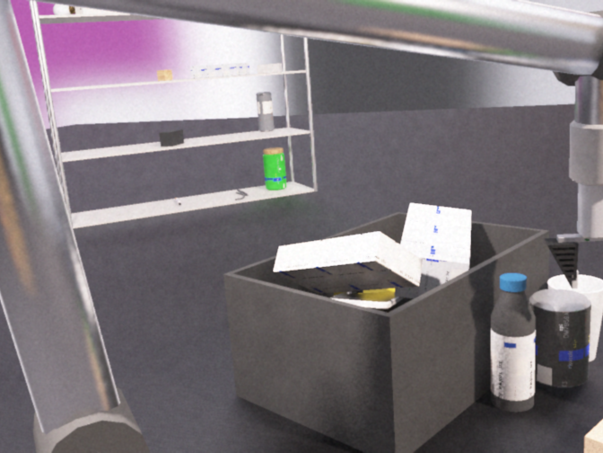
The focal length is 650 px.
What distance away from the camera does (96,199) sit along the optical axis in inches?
92.67

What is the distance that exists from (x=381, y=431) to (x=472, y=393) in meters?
0.16

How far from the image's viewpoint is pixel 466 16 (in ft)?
1.72

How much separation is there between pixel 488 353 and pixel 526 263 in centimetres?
13.8

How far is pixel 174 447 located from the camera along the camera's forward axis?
76.1 cm

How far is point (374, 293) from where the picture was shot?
88.2 centimetres

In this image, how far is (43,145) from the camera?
42.2 cm

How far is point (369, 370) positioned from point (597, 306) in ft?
1.20

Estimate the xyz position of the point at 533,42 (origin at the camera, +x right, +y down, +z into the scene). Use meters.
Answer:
(0.200, -0.158, 0.560)

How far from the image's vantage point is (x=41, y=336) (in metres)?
0.43

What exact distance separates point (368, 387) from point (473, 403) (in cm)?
18.5

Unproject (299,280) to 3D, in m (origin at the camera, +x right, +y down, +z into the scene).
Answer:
(-0.003, 0.073, 0.872)

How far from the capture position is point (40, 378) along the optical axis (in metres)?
0.44

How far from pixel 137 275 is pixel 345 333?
83.2 centimetres

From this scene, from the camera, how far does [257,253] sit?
59.94 inches

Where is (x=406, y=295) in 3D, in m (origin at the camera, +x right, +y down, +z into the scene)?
(0.139, 0.090, 0.855)

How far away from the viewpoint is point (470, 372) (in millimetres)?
791

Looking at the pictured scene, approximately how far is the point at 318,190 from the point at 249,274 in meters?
1.40
